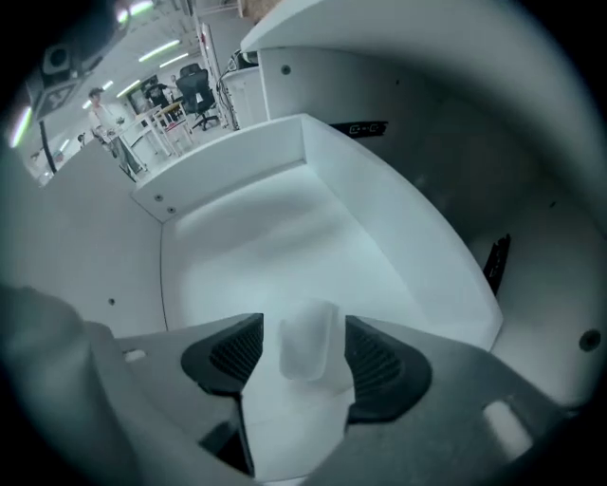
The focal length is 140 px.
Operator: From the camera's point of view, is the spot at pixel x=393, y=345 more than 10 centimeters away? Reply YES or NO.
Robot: NO
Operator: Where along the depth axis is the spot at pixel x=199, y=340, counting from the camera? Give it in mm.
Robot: The spot at pixel x=199, y=340 is at a depth of 59 millimeters.
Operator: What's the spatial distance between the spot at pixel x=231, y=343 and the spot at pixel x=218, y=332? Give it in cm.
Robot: Between the spot at pixel x=231, y=343 and the spot at pixel x=218, y=332, the distance is 1.0 centimeters.
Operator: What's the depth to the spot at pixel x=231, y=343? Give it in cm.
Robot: The estimated depth of the spot at pixel x=231, y=343 from the camera is 6.8 centimeters.
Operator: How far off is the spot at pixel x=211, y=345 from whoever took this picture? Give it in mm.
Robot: Looking through the camera, the spot at pixel x=211, y=345 is about 58 millimeters away.
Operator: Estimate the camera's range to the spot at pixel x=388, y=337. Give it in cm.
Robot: From the viewpoint of this photo, the spot at pixel x=388, y=337 is 6.2 centimeters away.
